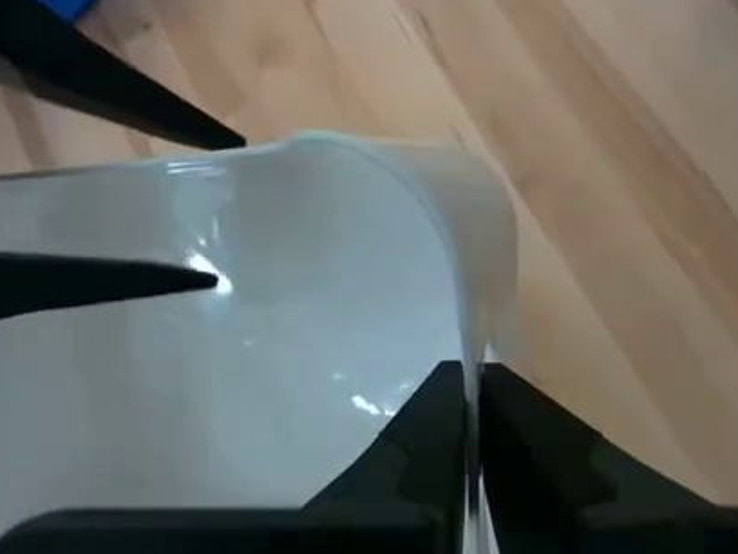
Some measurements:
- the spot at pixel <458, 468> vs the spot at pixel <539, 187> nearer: the spot at pixel <458, 468>
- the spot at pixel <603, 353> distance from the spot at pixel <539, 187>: 89 mm
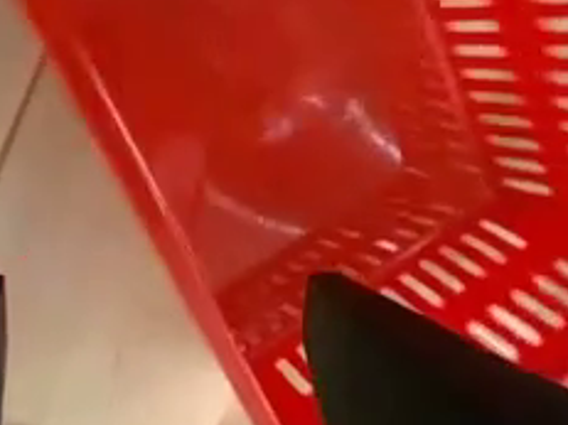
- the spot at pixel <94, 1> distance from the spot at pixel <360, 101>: 78 mm
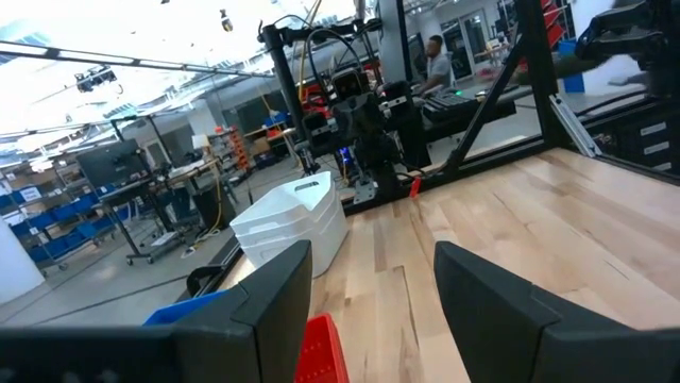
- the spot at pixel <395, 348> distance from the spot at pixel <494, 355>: 291 mm
